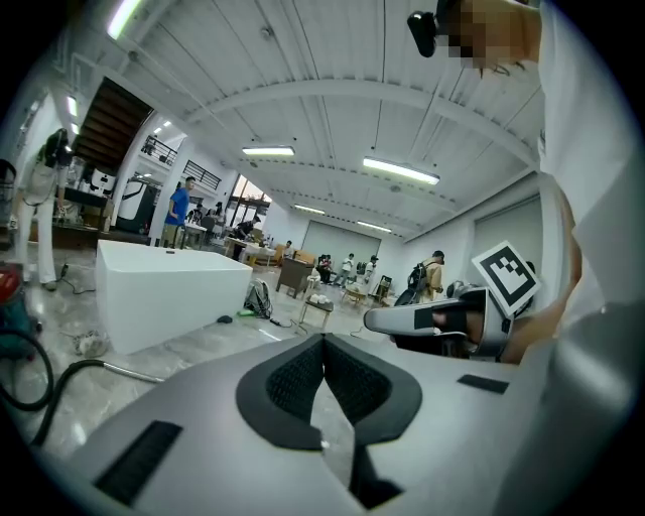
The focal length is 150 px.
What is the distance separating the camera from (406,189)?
271.3 cm

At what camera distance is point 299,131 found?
7.050 feet

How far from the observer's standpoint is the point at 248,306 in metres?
1.89

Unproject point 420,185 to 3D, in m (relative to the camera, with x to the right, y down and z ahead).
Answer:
(1.961, -1.468, 2.542)

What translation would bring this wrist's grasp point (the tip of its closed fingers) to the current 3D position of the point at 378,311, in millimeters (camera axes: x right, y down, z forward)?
(56, 5, 52)

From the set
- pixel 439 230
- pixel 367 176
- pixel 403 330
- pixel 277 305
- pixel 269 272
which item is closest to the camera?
pixel 403 330

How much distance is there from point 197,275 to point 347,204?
472.3cm

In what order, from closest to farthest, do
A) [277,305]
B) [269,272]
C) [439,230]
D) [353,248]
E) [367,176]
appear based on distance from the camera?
[277,305]
[367,176]
[439,230]
[269,272]
[353,248]

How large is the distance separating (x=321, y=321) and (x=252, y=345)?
4.214 feet

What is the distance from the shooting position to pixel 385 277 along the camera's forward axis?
203.08 inches

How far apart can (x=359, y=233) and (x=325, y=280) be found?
2.13 metres

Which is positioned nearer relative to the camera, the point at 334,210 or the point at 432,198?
the point at 432,198

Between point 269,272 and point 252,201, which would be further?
point 252,201

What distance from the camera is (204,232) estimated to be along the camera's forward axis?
3.14 metres

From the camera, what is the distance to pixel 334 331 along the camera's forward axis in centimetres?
209.7

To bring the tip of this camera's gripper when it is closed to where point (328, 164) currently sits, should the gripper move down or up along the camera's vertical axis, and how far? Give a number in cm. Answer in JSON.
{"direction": "up", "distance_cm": 208.3}

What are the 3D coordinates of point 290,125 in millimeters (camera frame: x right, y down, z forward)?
(-514, -2244, 2033)

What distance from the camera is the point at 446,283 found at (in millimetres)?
2574

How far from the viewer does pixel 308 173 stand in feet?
10.54

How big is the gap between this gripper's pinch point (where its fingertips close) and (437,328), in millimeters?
107

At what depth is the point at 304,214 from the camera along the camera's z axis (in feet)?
18.49

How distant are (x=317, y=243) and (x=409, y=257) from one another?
3.33m

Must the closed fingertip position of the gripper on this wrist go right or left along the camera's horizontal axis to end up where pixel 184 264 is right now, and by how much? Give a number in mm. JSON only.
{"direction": "left", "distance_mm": 1144}

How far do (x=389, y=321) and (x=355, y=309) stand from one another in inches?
144.68

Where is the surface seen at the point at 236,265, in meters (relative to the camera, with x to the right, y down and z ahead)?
(-1.055, 0.070, 1.746)

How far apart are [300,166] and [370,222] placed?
2.89 meters

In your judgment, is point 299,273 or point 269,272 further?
point 269,272
